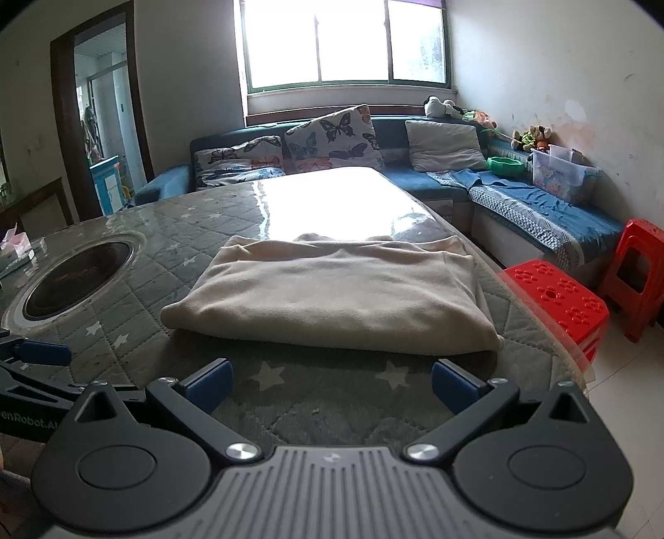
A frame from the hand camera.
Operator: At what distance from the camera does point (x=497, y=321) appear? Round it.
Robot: 10 inches
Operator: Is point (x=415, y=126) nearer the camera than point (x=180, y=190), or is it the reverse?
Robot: point (x=180, y=190)
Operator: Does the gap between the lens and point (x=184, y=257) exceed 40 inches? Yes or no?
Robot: no
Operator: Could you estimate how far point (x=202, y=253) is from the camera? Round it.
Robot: 15 inches
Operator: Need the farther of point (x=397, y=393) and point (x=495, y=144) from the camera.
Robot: point (x=495, y=144)
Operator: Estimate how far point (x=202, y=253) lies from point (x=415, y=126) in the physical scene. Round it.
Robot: 84 inches
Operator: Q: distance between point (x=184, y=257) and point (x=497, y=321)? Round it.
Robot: 15 inches
